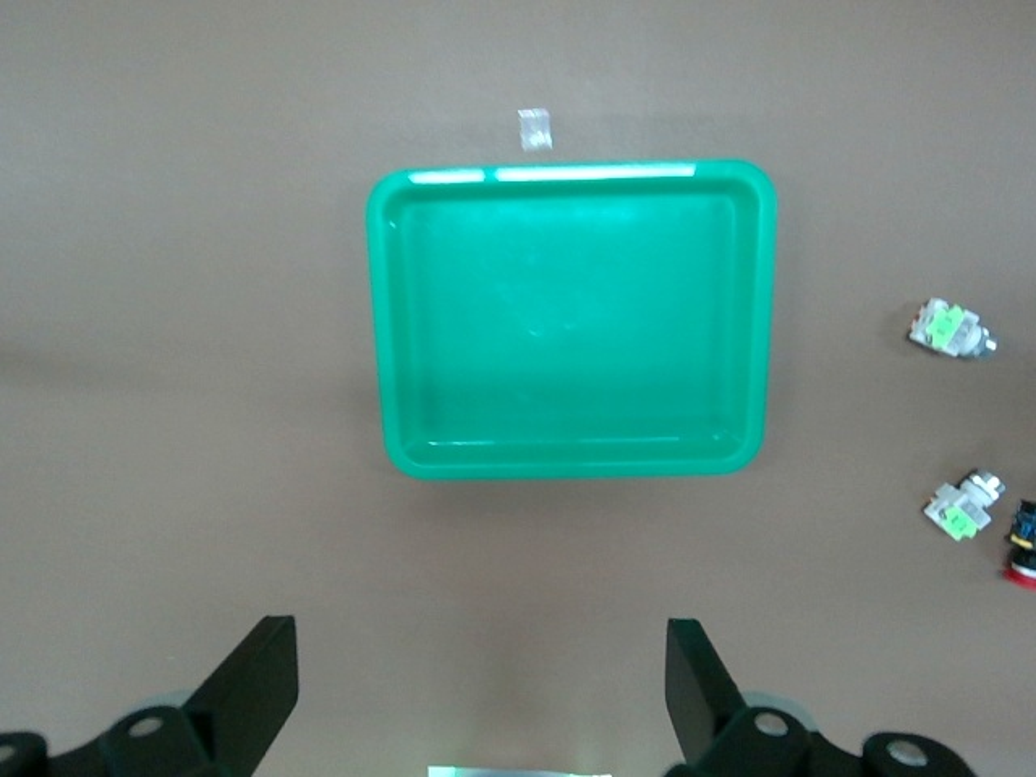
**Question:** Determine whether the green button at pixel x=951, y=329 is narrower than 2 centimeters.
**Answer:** No.

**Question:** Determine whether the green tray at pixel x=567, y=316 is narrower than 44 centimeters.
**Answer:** Yes.

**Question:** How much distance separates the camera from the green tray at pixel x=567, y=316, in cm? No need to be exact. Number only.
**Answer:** 56

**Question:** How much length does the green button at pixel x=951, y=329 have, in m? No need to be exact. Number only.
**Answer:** 0.08

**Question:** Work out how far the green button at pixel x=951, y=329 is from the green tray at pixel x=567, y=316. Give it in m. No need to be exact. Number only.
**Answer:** 0.33

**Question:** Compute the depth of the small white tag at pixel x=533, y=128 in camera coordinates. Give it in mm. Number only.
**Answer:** 518

